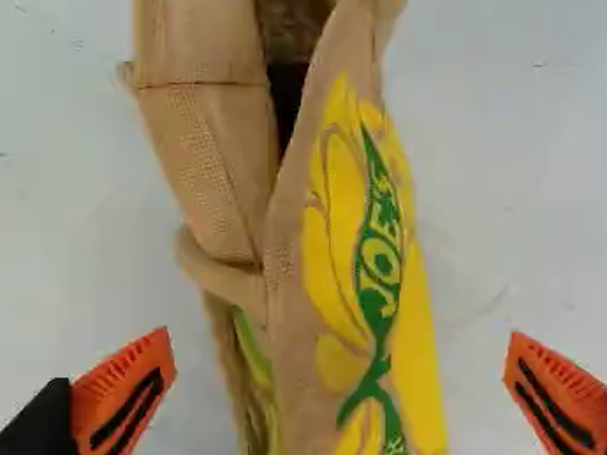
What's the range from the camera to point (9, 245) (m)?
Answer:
0.490 meters
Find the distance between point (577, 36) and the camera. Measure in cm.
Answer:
39.7 centimeters
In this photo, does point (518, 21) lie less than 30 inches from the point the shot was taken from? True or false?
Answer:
true
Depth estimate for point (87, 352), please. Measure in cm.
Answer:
50.0 centimeters
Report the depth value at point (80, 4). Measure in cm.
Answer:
44.2 centimeters
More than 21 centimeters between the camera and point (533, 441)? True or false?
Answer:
true
